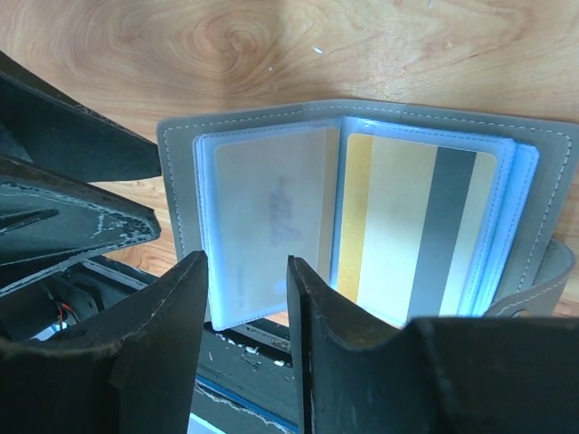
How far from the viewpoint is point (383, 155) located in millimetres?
154

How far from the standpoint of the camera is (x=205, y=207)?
152mm

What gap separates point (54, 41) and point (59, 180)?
18.3 centimetres

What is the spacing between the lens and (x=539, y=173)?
0.14 m

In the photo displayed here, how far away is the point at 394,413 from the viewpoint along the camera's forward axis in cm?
4.0

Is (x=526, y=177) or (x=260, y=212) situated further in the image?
(x=260, y=212)

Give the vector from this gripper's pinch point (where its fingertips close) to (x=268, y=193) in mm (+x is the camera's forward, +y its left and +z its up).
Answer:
(12, -8, 27)

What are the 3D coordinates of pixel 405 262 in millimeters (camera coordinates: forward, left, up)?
(168, -49, -19)

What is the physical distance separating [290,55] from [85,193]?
0.10 meters

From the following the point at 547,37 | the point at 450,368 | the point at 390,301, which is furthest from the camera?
the point at 390,301

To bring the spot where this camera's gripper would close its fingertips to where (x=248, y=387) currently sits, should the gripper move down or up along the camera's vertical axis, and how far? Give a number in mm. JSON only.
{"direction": "down", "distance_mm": 115}

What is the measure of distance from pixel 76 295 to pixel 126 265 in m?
0.10

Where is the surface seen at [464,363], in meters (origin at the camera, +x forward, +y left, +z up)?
(0.033, -0.014, -0.012)

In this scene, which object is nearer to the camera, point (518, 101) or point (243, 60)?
point (518, 101)

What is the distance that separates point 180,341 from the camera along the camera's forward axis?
103 mm

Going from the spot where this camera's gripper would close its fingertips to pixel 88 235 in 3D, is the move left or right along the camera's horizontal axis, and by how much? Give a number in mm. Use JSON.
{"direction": "left", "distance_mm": 55}

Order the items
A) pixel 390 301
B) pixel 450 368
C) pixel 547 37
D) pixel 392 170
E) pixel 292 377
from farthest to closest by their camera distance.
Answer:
pixel 292 377 > pixel 390 301 > pixel 392 170 > pixel 547 37 > pixel 450 368

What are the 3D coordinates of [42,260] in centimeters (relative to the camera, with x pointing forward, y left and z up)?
(13.6, 9.1, -1.6)

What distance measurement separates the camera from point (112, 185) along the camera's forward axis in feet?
0.91

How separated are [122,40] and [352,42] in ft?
0.45

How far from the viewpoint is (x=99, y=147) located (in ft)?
0.53

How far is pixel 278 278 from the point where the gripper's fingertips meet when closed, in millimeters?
36

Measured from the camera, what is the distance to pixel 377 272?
178 millimetres

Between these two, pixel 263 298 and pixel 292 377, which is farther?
pixel 292 377

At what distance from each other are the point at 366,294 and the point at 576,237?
8.3 centimetres

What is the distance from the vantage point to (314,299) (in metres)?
0.10

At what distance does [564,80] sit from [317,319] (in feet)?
0.37
